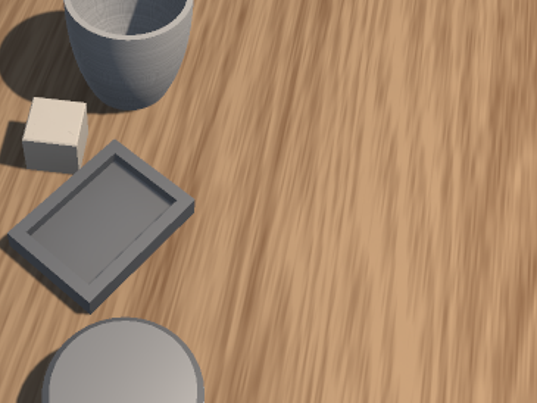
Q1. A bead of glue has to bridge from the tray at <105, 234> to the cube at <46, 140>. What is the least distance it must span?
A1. 0.4 cm.

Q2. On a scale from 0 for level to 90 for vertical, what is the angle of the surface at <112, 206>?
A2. 0 degrees.

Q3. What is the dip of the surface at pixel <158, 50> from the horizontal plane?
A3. 88 degrees.

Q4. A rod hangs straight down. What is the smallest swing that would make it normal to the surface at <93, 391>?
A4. 0 degrees.

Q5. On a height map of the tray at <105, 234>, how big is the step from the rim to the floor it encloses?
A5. 0.8 cm.

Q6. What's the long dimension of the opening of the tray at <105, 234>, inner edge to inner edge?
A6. 7.7 cm.

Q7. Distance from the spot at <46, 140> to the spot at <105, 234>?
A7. 6.8 cm.

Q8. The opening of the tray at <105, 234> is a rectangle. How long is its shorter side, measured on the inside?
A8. 5.2 cm.

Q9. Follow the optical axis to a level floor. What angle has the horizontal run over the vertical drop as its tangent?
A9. 32 degrees.

